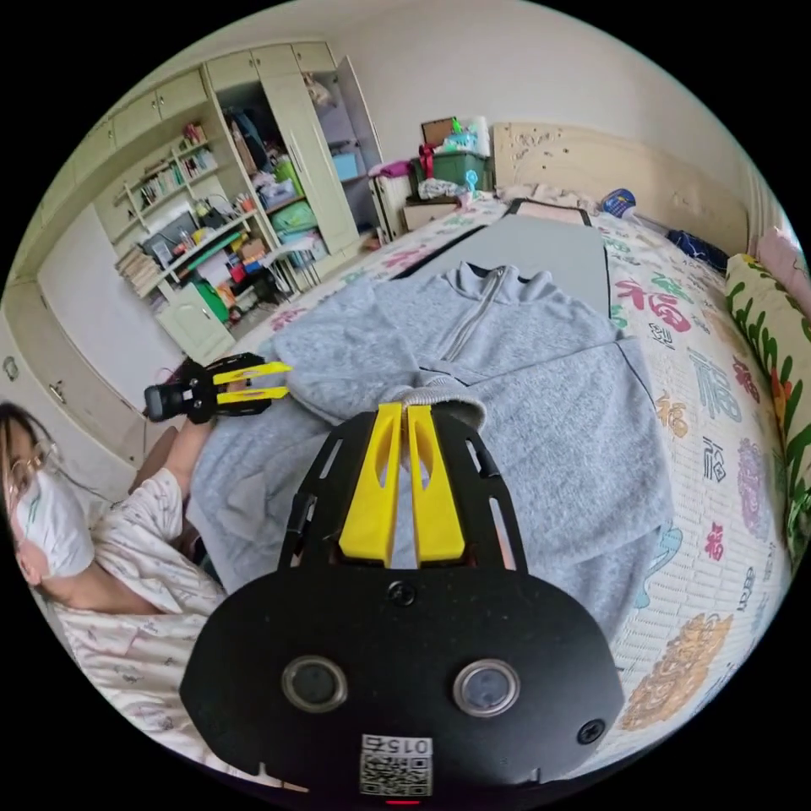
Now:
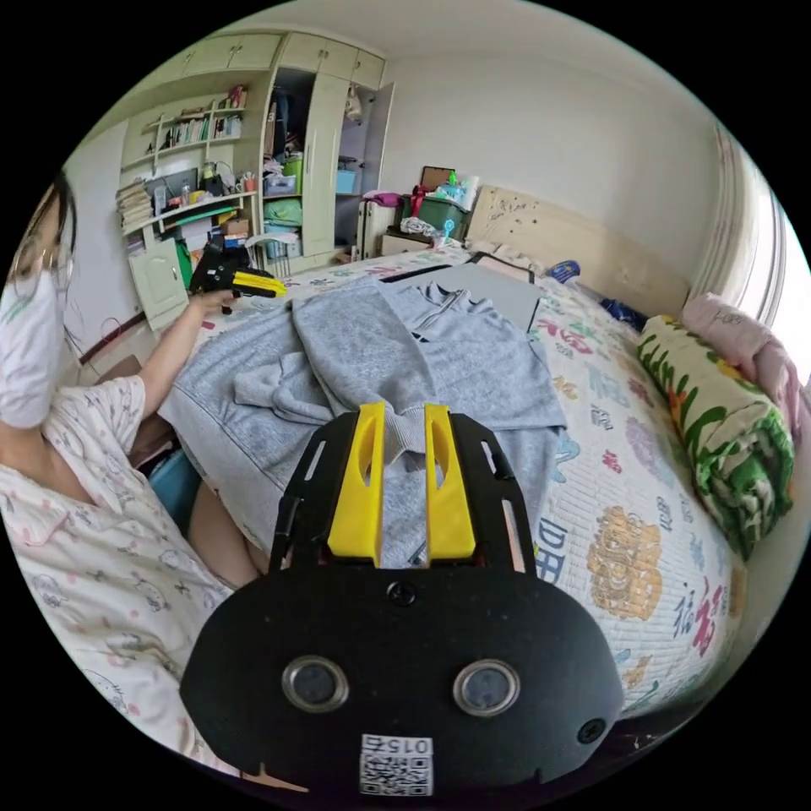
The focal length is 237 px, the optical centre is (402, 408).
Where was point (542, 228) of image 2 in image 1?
[577, 156]
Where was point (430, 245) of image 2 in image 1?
[457, 205]
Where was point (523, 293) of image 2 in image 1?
[585, 242]
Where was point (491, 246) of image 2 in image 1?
[526, 188]
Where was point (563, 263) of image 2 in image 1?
[614, 193]
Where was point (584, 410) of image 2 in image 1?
[695, 457]
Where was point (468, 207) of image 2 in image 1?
[486, 152]
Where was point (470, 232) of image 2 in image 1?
[498, 179]
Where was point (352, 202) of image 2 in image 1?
[362, 183]
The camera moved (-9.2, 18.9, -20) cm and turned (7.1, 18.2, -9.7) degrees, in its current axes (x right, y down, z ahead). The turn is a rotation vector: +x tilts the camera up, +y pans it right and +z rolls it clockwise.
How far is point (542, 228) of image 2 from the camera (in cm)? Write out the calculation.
In image 1: (577, 156)
Lens distortion: too large to triangulate
Depth by eye ~ 190.3 cm
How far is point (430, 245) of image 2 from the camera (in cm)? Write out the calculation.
In image 1: (457, 205)
Lens distortion: too large to triangulate
Depth by eye ~ 211.0 cm
